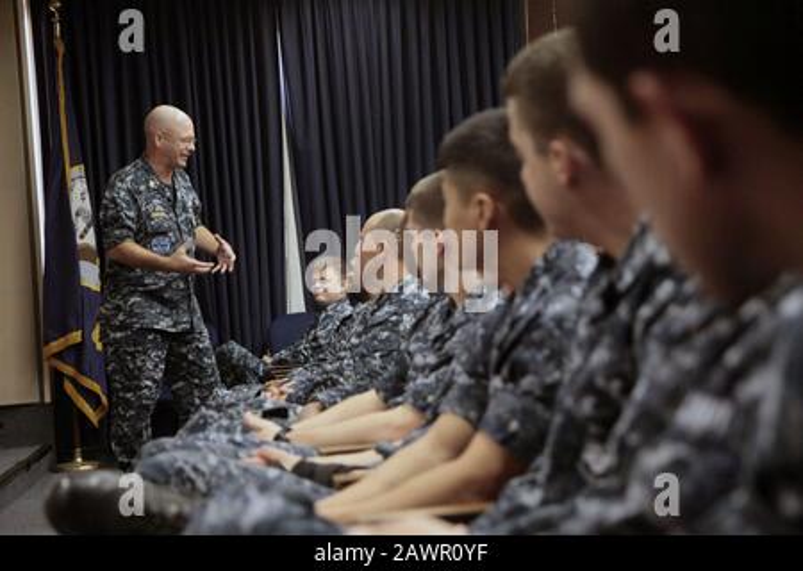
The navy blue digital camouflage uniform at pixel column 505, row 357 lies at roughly 323 centimeters from the camera.
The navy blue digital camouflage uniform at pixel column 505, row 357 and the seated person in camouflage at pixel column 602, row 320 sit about 50 centimeters from each other.
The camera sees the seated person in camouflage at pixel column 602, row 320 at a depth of 276 centimeters.
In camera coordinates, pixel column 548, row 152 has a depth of 297 centimeters.
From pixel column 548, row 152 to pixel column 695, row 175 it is 75 centimeters.
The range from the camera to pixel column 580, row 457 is 279 centimeters.
